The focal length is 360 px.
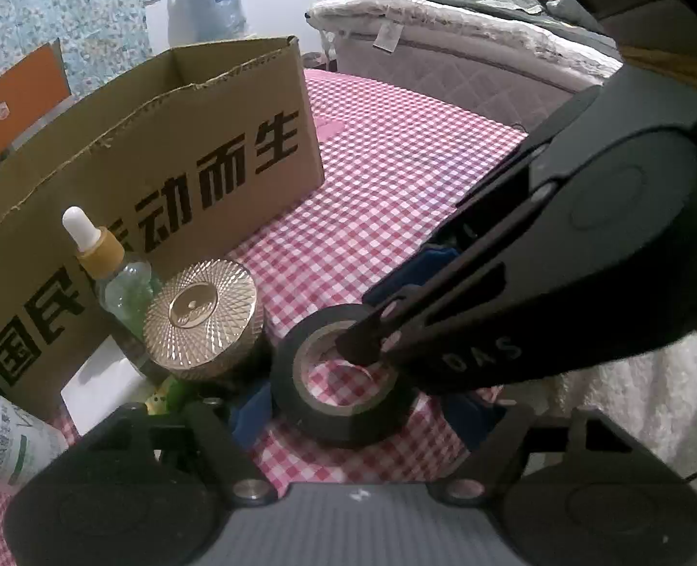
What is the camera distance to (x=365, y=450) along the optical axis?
0.135 m

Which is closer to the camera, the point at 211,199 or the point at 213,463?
the point at 213,463

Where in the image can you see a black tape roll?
(340, 405)

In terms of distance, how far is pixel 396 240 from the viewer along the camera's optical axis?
0.206 metres

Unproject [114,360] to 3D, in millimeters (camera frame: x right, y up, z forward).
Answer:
(-116, -37, 148)

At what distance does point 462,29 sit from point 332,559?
0.640 metres

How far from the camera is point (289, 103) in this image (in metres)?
0.186

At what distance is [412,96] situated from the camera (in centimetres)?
33.9

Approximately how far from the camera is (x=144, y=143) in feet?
0.458

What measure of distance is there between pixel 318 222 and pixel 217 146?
0.080 m

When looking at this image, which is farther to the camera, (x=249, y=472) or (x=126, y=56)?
(x=126, y=56)

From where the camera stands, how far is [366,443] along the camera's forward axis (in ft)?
0.418

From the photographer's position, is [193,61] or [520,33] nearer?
[193,61]

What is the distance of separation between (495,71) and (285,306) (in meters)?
0.529

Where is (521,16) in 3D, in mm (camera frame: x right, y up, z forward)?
(299, 476, 453)

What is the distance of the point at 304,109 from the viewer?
196mm

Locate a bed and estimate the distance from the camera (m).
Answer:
[475, 42], 0.457 m

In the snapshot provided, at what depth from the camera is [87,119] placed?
0.251m

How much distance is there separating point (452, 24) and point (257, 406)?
61.3 cm
